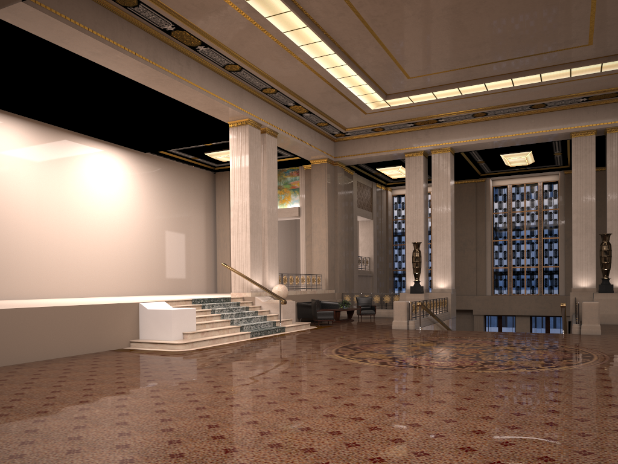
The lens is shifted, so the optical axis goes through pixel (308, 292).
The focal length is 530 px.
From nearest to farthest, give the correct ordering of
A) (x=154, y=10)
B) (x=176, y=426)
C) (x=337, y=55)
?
(x=176, y=426), (x=154, y=10), (x=337, y=55)

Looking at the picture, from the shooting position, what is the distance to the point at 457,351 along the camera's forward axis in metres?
10.2

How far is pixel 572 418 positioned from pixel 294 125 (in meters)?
15.5

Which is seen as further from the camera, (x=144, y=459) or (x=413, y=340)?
(x=413, y=340)

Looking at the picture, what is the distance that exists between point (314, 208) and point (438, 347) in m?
11.7

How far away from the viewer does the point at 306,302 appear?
1840 cm

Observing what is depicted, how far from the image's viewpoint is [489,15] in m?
12.2

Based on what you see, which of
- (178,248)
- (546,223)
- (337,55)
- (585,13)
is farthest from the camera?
(546,223)

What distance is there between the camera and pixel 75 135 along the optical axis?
17273 millimetres

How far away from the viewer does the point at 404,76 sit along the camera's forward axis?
15.7 m

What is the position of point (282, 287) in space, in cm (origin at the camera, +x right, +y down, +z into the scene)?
(-81, -16, 1599)

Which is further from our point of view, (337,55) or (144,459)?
(337,55)

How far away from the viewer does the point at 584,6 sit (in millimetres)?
11863

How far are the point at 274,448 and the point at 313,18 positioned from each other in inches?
433

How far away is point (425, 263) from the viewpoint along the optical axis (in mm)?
20486

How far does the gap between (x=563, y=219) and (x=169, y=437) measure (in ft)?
78.4

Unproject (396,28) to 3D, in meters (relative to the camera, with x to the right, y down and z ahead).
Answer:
(2.10, -6.35, 12.78)

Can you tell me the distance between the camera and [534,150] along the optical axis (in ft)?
69.1

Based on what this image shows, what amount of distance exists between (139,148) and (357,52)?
9308 mm

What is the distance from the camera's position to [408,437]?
15.0 ft

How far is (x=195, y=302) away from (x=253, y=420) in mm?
9418

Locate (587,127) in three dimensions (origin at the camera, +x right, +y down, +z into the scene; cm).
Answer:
(924, -550, 1764)

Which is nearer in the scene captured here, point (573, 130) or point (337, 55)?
point (337, 55)
